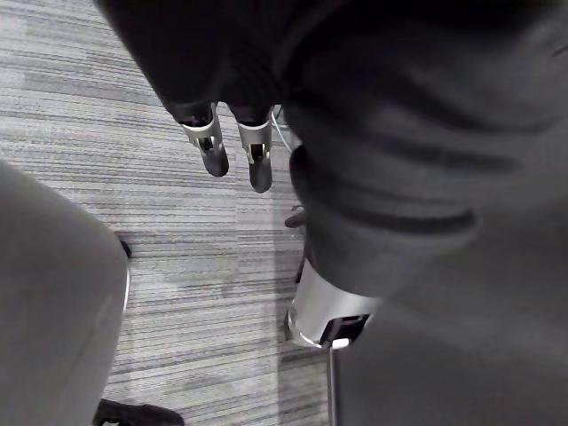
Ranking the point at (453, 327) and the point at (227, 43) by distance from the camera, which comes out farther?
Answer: the point at (453, 327)
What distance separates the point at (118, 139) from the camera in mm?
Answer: 537 mm
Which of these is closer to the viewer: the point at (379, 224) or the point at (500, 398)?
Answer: the point at (379, 224)
